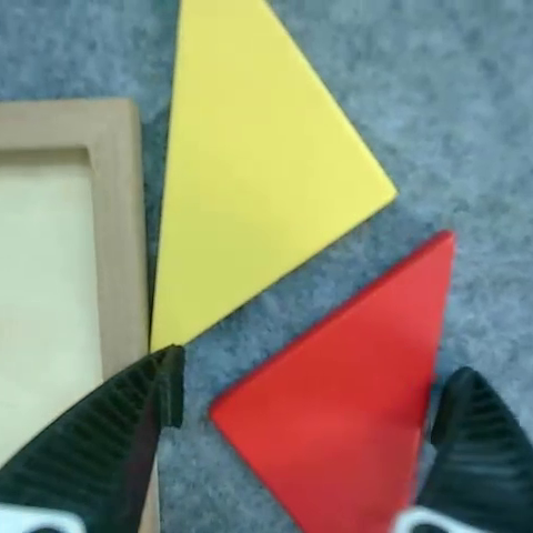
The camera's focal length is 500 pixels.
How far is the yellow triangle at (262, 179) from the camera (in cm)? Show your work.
Actual size ≈ 4.9 cm
Endpoints: (167, 171), (396, 191)
Apparent size = √((396 - 167)² + (191 - 171)²) = 230 px
Depth = focal length · actual size / apparent size = 500 · 4.9 / 230 = 10.7 cm
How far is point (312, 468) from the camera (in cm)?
11.9
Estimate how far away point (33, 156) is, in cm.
11.8
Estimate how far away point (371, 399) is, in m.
0.11
